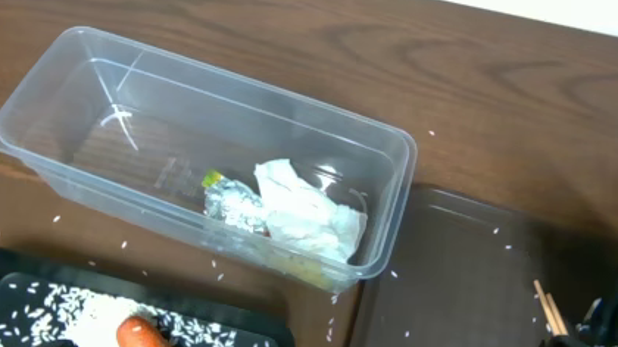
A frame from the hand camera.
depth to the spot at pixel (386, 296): 43 cm
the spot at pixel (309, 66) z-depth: 55 cm
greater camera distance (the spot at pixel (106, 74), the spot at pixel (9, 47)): the spot at pixel (9, 47)
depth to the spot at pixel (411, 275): 44 cm
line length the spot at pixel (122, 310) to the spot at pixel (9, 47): 33 cm
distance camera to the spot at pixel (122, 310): 40 cm
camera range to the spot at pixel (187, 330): 40 cm
